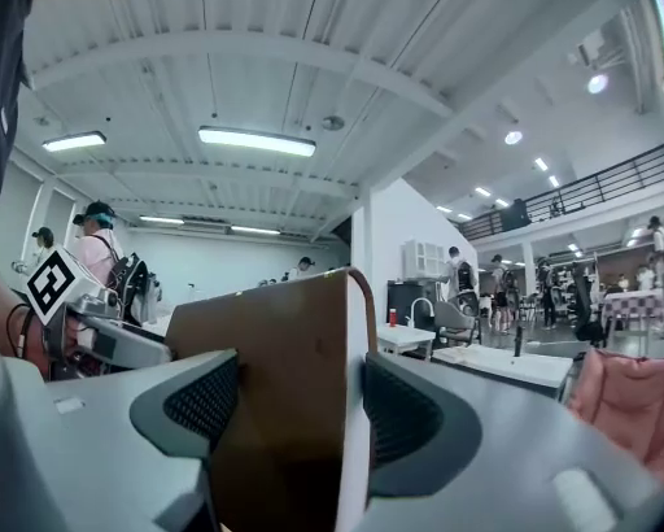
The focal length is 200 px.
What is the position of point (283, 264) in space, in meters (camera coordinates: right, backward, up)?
(-1.328, -5.231, 0.050)

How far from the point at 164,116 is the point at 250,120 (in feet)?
3.190

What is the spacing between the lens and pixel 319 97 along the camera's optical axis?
141.7 centimetres

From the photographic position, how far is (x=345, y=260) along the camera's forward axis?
5.917 m

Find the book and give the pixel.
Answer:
(280, 411)

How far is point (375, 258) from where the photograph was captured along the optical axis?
2.535 meters

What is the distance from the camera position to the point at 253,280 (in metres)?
4.878

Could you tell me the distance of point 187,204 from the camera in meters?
3.418

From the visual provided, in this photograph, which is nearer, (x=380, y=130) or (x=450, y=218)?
(x=380, y=130)

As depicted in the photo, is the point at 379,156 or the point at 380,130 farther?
the point at 379,156

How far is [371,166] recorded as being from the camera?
2.515 m

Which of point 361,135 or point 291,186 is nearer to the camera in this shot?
point 361,135

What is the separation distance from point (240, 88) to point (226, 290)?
446.1cm

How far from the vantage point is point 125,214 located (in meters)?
3.179

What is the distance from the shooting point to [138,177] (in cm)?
213.3

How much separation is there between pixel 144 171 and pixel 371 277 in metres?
3.576

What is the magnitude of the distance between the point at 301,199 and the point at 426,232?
108.87 inches

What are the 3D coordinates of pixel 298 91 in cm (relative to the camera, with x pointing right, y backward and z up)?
(-24.1, -133.0, 152.1)
